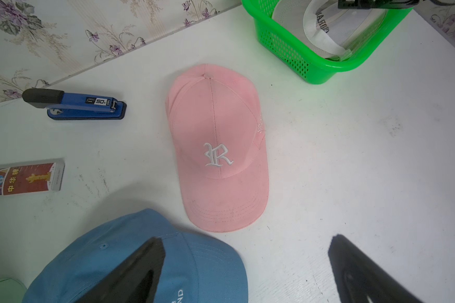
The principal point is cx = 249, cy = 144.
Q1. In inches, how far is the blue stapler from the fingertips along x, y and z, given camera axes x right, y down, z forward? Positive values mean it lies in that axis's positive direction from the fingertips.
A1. -12.3, -4.7, 9.1

